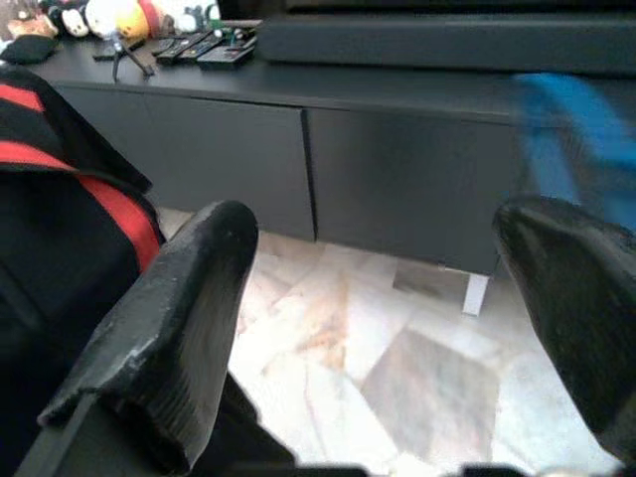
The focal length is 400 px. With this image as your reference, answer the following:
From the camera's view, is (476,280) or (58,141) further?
(476,280)

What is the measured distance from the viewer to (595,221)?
2.91 inches

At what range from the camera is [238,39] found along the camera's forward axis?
84.0cm

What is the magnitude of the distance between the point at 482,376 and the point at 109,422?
0.851 metres

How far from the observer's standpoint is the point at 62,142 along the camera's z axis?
232mm

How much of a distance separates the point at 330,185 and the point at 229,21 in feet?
1.526

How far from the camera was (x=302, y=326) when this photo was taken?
0.914 m

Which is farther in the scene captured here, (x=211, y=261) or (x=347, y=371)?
(x=347, y=371)

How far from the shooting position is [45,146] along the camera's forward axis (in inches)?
8.69

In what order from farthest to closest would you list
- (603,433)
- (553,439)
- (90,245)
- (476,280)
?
(476,280)
(553,439)
(90,245)
(603,433)

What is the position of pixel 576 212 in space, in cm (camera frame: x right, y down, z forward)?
(5.1, -0.4, 7.8)

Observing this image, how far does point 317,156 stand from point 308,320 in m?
0.391

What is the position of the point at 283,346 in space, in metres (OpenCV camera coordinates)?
(-0.077, 0.254, 0.885)

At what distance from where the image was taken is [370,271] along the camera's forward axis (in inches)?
39.43

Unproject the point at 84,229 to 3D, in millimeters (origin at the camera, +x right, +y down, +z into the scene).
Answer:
(-131, -1, 224)

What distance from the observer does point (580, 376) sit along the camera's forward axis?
0.236 ft

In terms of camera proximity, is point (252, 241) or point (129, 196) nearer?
point (252, 241)

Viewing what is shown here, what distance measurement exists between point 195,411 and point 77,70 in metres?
1.035

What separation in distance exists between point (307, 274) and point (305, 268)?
2.1 centimetres

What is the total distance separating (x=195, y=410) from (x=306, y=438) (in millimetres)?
766

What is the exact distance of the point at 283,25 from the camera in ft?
2.520

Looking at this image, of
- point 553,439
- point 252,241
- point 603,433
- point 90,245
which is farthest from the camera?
point 553,439

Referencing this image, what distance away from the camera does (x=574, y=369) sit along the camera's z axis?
73mm
